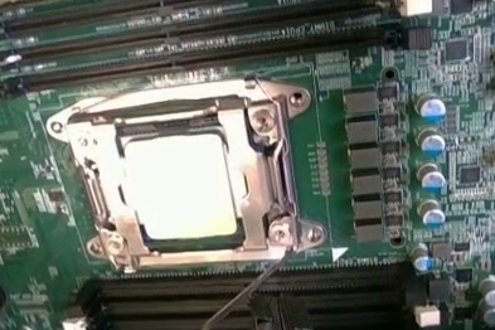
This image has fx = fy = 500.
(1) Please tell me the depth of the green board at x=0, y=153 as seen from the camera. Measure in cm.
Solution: The green board at x=0, y=153 sits about 20.4 centimetres away.
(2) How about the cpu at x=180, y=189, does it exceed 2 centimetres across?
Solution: yes
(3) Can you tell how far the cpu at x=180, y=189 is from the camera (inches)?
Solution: Depth: 7.5 inches.
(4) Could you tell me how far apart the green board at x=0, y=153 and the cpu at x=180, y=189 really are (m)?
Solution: They're about 0.079 metres apart.
